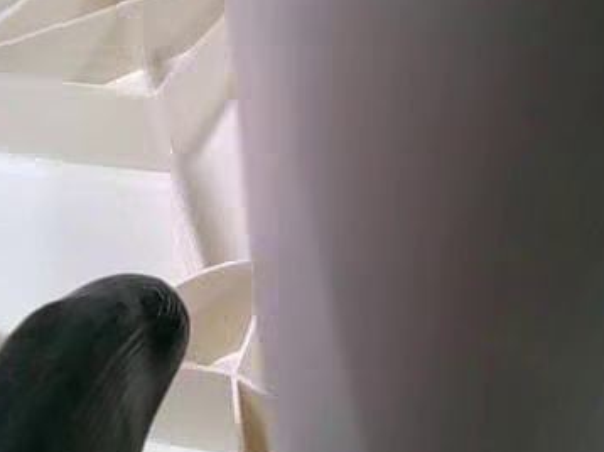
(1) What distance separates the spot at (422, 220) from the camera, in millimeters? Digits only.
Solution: 46
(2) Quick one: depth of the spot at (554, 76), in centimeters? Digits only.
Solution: 4.1
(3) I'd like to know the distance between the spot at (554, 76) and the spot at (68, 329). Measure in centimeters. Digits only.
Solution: 5.7
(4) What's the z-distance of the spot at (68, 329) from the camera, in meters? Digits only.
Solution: 0.075
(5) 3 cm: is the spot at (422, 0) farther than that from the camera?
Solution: yes
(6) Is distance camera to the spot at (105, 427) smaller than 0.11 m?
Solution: yes
